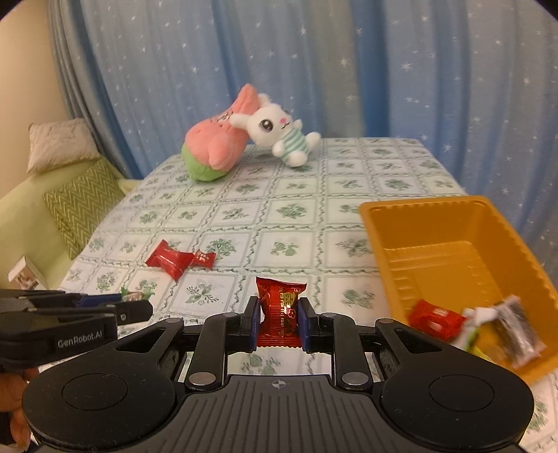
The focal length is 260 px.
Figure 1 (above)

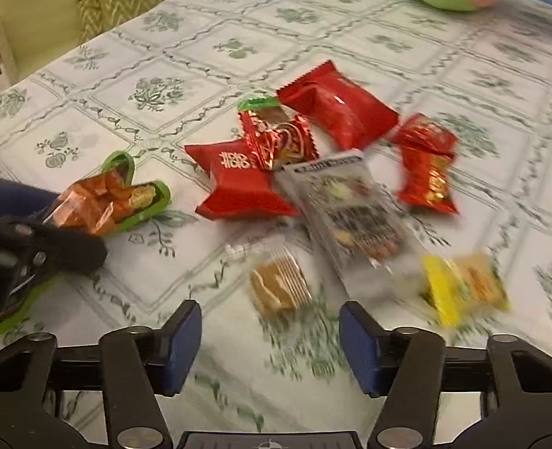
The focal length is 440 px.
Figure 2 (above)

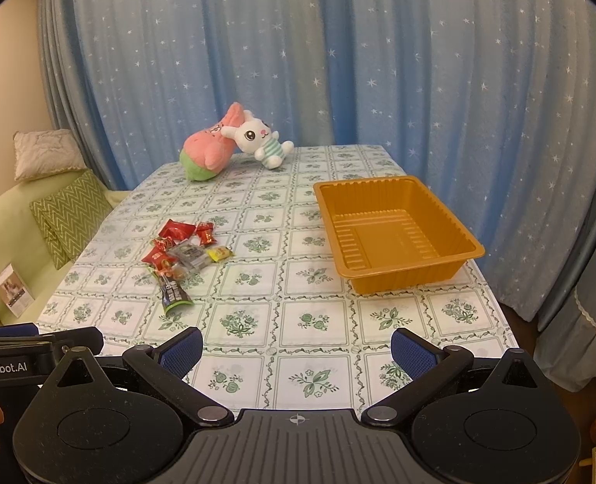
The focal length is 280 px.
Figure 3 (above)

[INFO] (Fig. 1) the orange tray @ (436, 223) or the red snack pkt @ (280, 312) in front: The red snack pkt
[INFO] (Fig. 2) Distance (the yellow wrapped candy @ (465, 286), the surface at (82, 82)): 32 centimetres
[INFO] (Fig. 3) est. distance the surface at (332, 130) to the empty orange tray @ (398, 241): 58 centimetres
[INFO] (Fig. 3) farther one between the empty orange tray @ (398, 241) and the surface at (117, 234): The surface at (117, 234)
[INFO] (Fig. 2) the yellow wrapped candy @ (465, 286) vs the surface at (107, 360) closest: The surface at (107, 360)
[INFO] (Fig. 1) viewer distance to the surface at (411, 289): 29 centimetres
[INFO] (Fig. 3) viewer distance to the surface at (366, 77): 85 centimetres
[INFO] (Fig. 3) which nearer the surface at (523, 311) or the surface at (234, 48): The surface at (234, 48)
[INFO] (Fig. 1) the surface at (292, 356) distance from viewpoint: 25 centimetres
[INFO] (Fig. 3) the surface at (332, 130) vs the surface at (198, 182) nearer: The surface at (198, 182)
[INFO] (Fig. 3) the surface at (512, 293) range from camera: 115 centimetres
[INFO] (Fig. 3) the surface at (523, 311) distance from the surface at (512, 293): 12 centimetres
